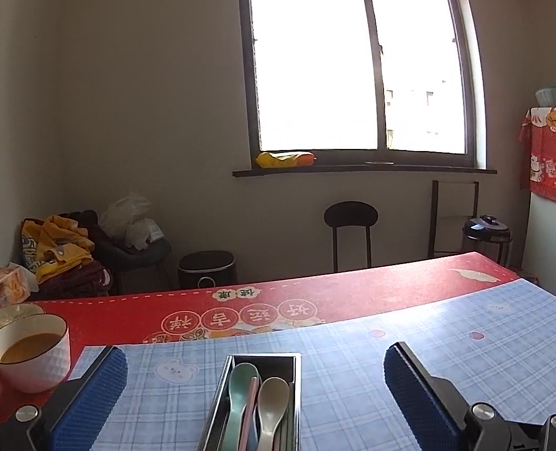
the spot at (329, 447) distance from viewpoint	0.28 m.
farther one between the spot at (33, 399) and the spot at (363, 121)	The spot at (363, 121).
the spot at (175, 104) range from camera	1.24 m.
